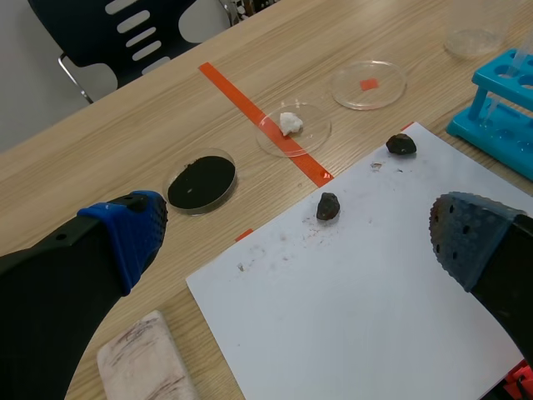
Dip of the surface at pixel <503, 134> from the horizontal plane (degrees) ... 16
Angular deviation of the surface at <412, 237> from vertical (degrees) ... 90
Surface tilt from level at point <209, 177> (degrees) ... 2
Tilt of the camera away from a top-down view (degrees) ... 37
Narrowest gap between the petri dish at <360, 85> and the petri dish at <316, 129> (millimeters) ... 25
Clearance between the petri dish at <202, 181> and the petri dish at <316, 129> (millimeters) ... 39
